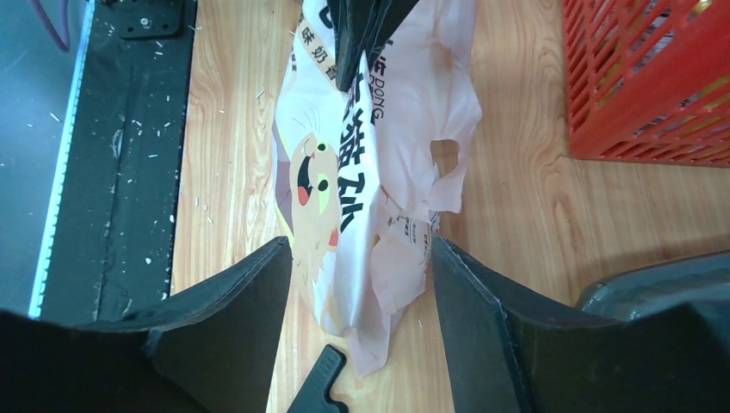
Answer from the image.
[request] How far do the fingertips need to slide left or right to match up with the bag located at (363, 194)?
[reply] right 0.7 cm
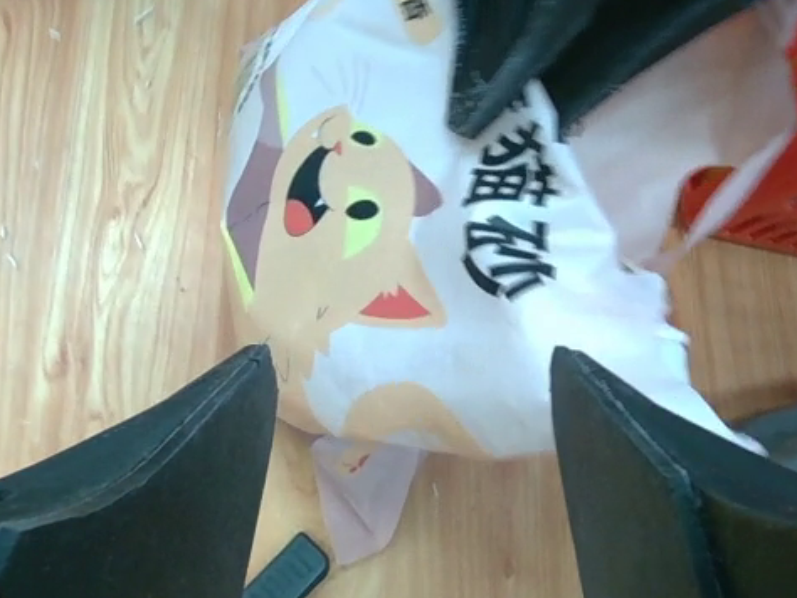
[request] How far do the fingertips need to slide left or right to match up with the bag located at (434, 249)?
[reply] right 1.1 cm
